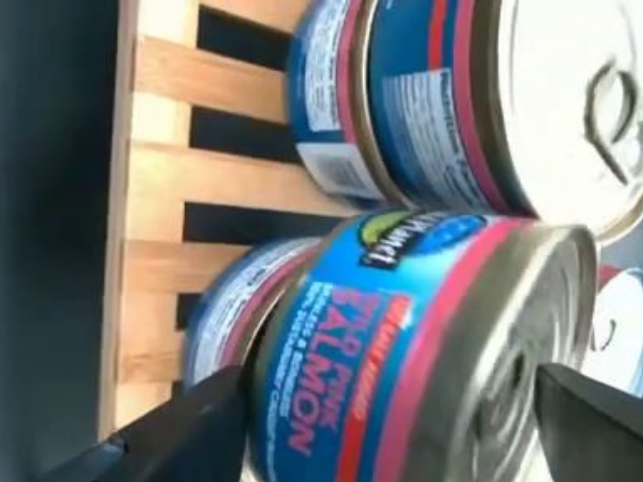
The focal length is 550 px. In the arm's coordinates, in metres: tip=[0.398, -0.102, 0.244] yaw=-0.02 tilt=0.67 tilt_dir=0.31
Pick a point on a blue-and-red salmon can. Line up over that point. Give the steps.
Blue-and-red salmon can: pixel (417, 387)
Where the gripper would land: (84, 281)
Offset right in the image ≈ -0.011 m (as if seen from straight overhead; perspective puts the point's pixel right of the landing spot)
Offset up in the image ≈ 0.009 m (as if seen from straight overhead; perspective puts the point's pixel below the landing spot)
Image right, in the arm's axes = (cos(yaw), sin(yaw)) = (cos(-0.02), sin(-0.02)) = (1.000, -0.020)
Image up, in the arm's axes = (-sin(yaw), cos(yaw)) = (0.020, 1.000)
Move = offset right × image right + offset up × image up = -0.011 × (1.000, -0.020) + 0.009 × (0.020, 1.000) = (-0.011, 0.009) m
Target = tip + move = (0.398, -0.102) + (-0.011, 0.009) = (0.387, -0.093) m
Length of the move = √((-0.011)² + 0.009²) = 0.014 m
Lined up before moving (within 0.02 m)? 0.014 < 0.02, so yes
